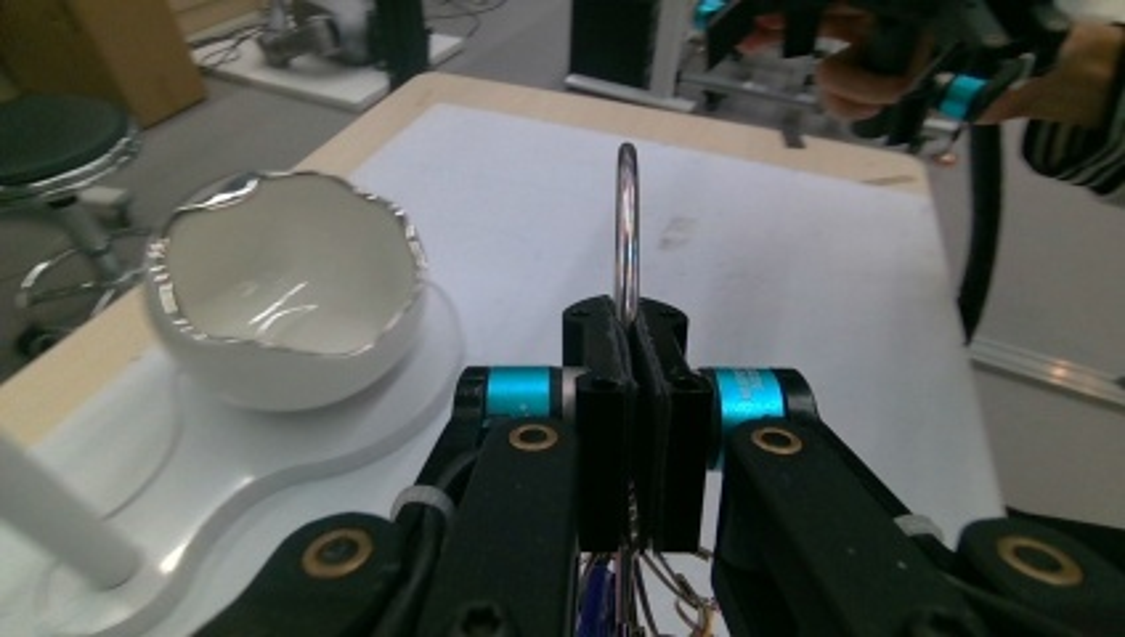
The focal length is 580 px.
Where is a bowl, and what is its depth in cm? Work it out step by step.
Position in the image: (285, 306)
Edge pixels: (283, 173), (283, 410)
Size in pixels = 410 − 173 = 237 px
Real size ≈ 12.9 cm
Distance from the camera = focal length × real size ÷ size in pixels = 580 × 12.9 ÷ 237 = 31.6 cm
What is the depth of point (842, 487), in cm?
6.2
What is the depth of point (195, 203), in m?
0.274
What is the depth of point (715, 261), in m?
0.463
